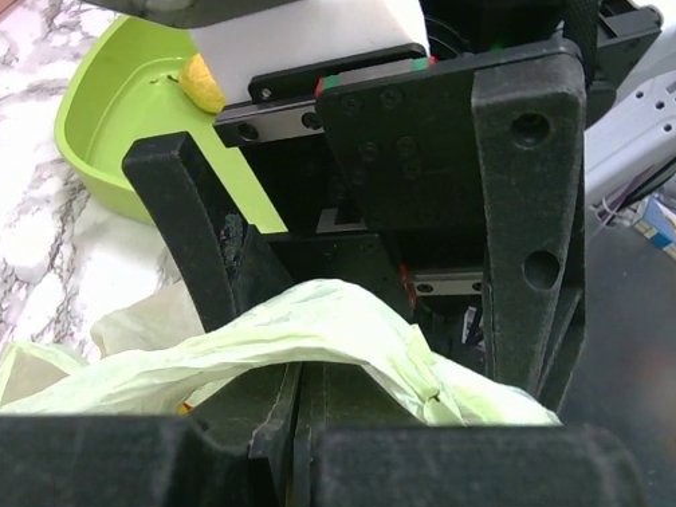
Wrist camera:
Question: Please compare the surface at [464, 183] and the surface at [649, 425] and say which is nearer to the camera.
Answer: surface at [464, 183]

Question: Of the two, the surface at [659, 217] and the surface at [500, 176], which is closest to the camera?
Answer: surface at [500, 176]

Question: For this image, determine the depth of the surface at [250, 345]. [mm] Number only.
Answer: 106

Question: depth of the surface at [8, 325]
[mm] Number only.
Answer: 441

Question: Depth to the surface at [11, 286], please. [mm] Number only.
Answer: 459

